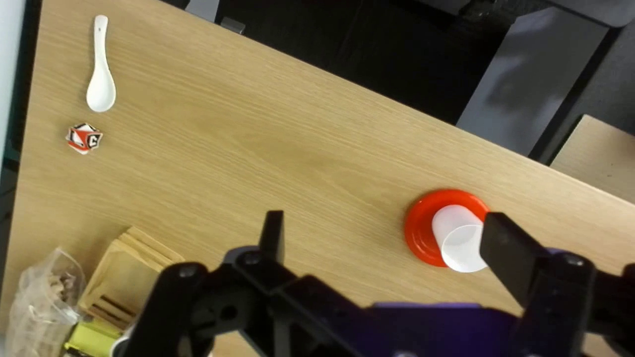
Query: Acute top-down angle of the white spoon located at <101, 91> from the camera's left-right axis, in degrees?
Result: roughly 74°
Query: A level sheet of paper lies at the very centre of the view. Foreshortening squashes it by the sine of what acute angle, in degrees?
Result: roughly 72°
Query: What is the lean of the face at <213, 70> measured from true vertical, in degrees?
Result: roughly 90°
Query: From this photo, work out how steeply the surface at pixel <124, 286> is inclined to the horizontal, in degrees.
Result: roughly 2°
